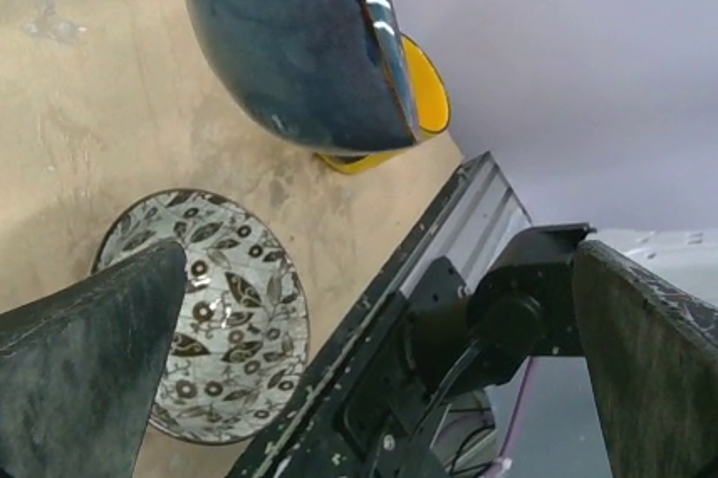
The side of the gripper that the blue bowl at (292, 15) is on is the left.
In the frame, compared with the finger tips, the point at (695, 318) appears lower.
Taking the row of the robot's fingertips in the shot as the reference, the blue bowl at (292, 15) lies above it.
